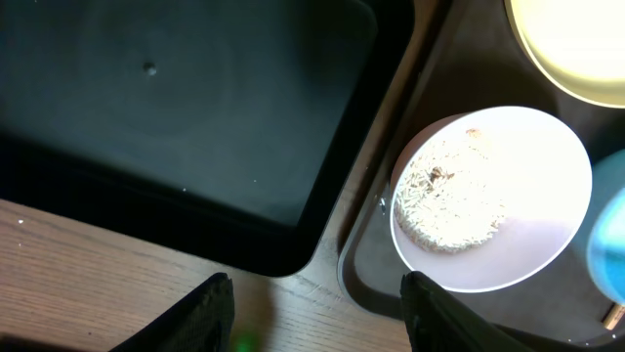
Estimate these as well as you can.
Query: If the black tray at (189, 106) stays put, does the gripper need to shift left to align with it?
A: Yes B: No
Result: A
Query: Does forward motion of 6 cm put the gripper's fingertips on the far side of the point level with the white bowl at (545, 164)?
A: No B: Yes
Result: A
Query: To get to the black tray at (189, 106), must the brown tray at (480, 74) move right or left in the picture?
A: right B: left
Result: B
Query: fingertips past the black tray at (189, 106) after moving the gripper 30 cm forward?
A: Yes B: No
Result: A
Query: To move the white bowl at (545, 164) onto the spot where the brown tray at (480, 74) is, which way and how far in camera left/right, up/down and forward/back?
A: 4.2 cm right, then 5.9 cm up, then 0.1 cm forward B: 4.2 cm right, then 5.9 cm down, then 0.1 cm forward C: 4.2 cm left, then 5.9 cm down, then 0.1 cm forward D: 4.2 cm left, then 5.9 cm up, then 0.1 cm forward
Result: D
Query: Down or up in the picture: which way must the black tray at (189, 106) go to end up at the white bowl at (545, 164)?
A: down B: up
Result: A
